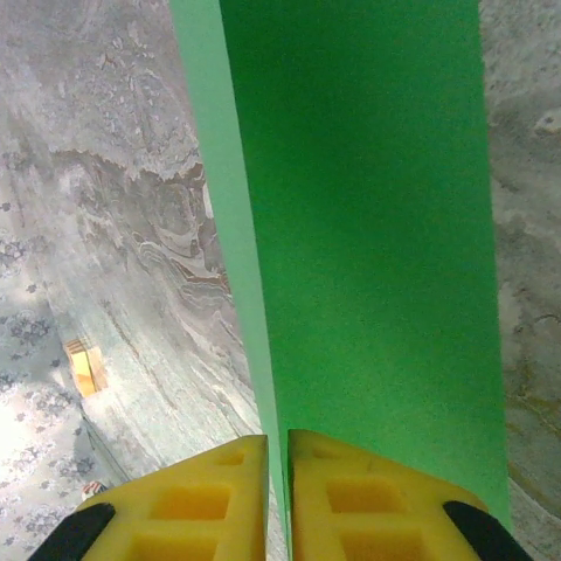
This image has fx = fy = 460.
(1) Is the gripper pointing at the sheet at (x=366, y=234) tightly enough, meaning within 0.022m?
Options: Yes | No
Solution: No
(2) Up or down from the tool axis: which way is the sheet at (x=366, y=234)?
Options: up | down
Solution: up
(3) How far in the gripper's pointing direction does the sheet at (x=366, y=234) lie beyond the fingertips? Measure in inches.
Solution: 0.7in
